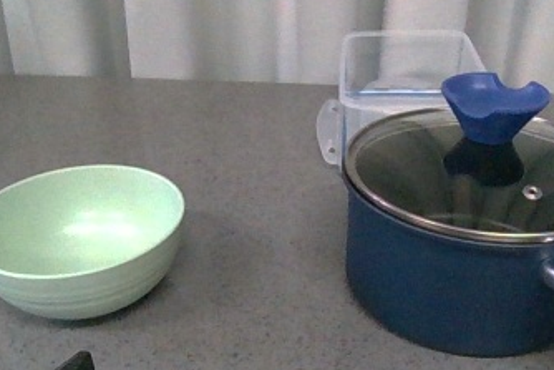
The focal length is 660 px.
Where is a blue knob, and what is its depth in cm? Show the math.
Location: (491, 110)
Opposite edges: (451, 108), (543, 108)
Size in pixels = 543 - 451 = 92 px
True size: about 4.8 cm
Depth = focal length * true size / size in pixels = 660 * 4.8 / 92 = 34.4 cm
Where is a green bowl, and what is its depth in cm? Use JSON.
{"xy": [72, 243], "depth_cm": 46.0}
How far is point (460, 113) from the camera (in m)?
0.37
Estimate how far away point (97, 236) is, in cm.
46.6
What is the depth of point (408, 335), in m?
0.39
